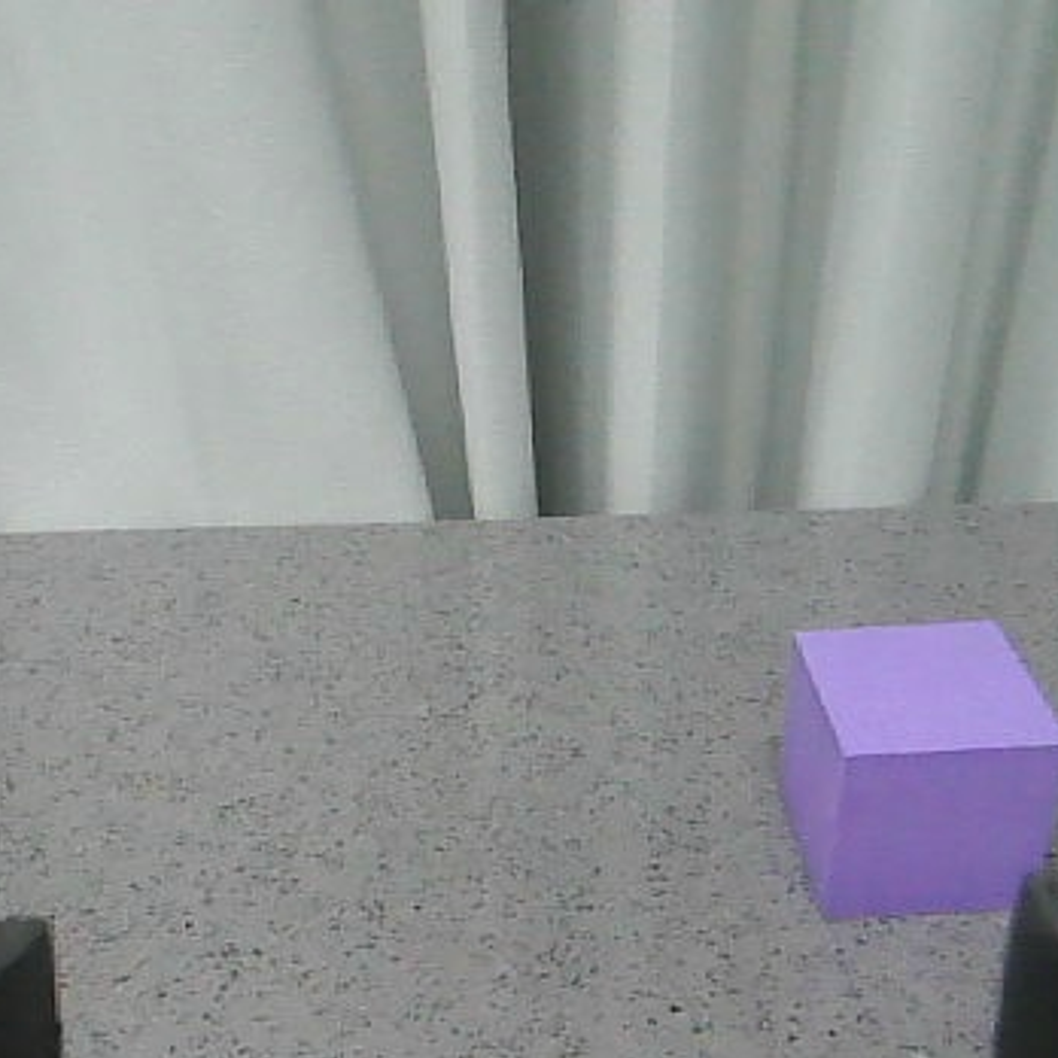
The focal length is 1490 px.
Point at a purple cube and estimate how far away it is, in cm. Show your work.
Position in the image: (925, 752)
Edge pixels: (918, 627), (933, 909)
Size in pixels = √((933 − 918)² + (909 − 627)²) = 282 px
Real size ≈ 8.1 cm
Depth = focal length × real size ÷ size in pixels = 1490 × 8.1 ÷ 282 = 42.8 cm
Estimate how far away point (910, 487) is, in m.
0.631
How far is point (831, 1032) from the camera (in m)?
0.390
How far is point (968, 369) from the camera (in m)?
0.637
